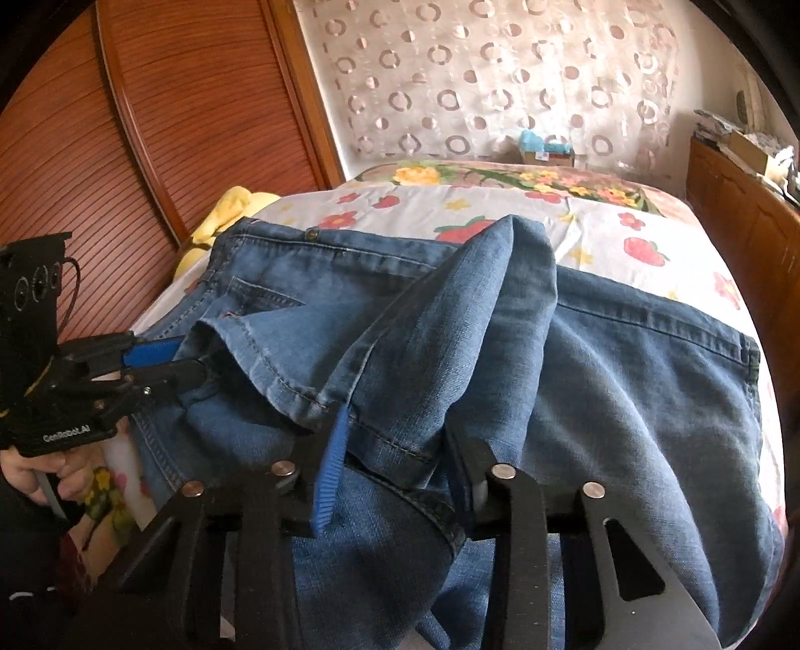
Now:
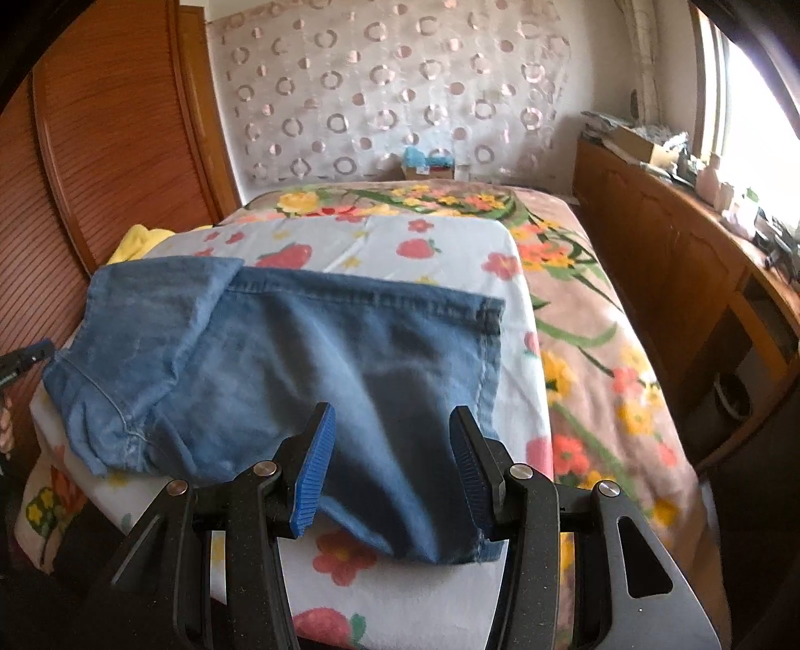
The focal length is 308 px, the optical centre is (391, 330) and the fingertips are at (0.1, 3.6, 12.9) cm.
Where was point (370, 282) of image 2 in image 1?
[637, 294]
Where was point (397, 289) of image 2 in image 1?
[671, 310]
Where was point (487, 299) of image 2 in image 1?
[745, 337]
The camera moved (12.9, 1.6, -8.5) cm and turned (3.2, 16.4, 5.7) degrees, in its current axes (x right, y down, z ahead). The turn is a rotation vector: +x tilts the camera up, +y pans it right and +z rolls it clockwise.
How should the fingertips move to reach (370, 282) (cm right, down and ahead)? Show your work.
In image 1: (637, 294)
Lens distortion: too large to triangulate
Depth: about 28.4 cm
Right of the camera = (x - centre x) * depth / focal length = (370 - 391) * 28.4 / 308 = -1.9 cm
Down from the camera = (y - centre y) * depth / focal length = (282 - 330) * 28.4 / 308 = -4.4 cm
Offset = (right, down, depth) - fingertips = (-1.9, -4.4, 28.4) - (0.1, 3.6, 12.9) = (-2.0, -8.0, 15.5) cm
Would the fingertips close on that exact spot? no
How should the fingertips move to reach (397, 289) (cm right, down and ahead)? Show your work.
In image 1: (671, 310)
Lens distortion: too large to triangulate
Depth: about 27.4 cm
Right of the camera = (x - centre x) * depth / focal length = (397 - 391) * 27.4 / 308 = 0.5 cm
Down from the camera = (y - centre y) * depth / focal length = (289 - 330) * 27.4 / 308 = -3.6 cm
Offset = (right, down, depth) - fingertips = (0.5, -3.6, 27.4) - (0.1, 3.6, 12.9) = (0.4, -7.2, 14.5) cm
Would the fingertips close on that exact spot? no
